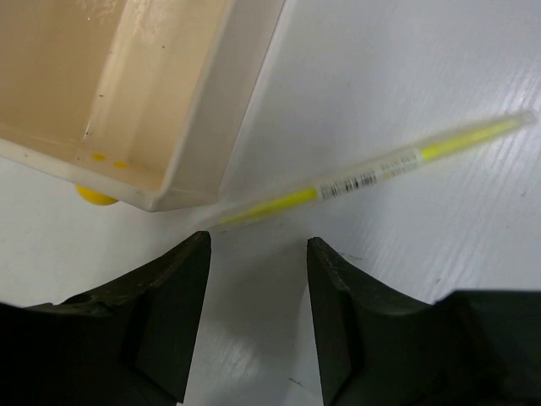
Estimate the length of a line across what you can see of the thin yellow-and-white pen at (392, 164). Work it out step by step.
Physical span ≈ 15.1 cm
Edge pixels: (223, 225), (533, 114)
Apparent span = sqrt((533 - 223)^2 + (225 - 114)^2) = 329 px
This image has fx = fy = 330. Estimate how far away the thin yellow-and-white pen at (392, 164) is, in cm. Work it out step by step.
Depth = focal length * physical span / apparent span = 330 * 15.1 / 329 = 15.1 cm
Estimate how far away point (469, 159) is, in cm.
15.1
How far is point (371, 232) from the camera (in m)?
0.153
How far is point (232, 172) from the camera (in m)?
0.155
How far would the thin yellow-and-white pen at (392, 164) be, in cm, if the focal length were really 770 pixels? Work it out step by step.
Depth = focal length * physical span / apparent span = 770 * 15.1 / 329 = 35.3 cm
